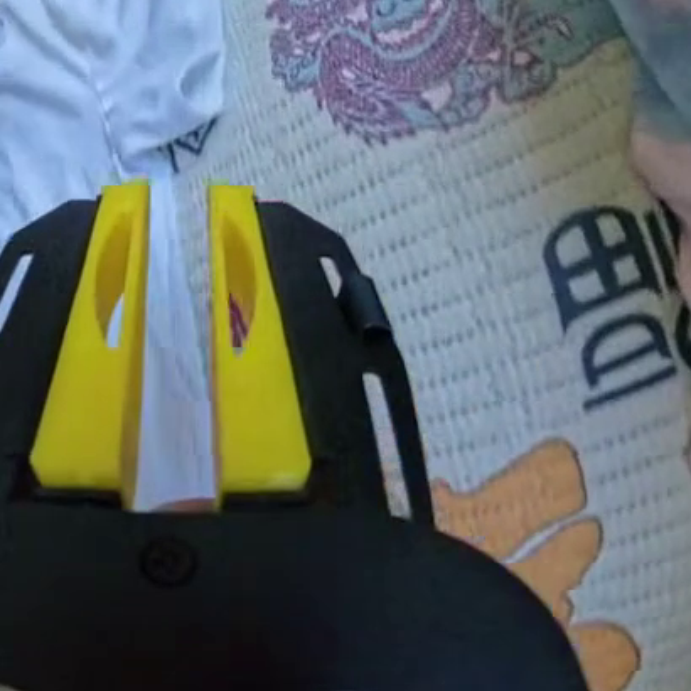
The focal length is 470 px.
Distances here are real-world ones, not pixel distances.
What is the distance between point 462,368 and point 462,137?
89mm

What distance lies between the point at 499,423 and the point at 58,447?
6.45 inches

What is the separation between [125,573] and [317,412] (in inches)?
1.44

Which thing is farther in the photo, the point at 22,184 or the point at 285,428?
the point at 22,184

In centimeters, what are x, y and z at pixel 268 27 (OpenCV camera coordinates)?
(-3.0, -15.7, 20.2)

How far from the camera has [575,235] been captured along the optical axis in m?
0.170

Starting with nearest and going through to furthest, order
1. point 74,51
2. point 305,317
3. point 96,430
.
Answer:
point 96,430, point 305,317, point 74,51

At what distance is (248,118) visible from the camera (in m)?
0.215

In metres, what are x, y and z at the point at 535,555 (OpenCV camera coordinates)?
(0.080, 0.086, 0.188)

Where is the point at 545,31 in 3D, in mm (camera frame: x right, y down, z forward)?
(88, -112, 158)

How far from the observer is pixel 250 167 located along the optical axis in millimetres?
218

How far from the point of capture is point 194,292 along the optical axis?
0.242 metres

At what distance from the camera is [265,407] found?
7.4 cm

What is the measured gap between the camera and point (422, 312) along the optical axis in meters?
0.196

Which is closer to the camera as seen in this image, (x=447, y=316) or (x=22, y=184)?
(x=447, y=316)

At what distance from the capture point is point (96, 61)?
10.07 inches

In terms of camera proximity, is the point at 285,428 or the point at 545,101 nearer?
the point at 285,428

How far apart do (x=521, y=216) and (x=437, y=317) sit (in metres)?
0.050

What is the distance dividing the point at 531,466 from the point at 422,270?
88 mm

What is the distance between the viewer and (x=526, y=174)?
0.173 meters

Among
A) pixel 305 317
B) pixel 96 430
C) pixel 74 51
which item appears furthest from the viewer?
pixel 74 51

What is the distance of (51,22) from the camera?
0.885ft
